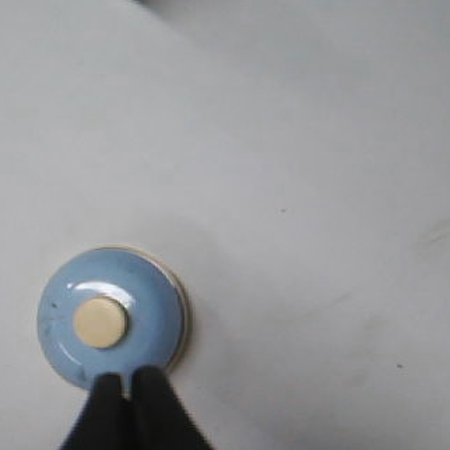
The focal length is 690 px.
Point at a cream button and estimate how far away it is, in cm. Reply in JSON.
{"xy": [98, 319], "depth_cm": 25.6}
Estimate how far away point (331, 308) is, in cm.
29.0
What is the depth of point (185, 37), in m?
0.308
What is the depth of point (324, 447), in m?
0.285
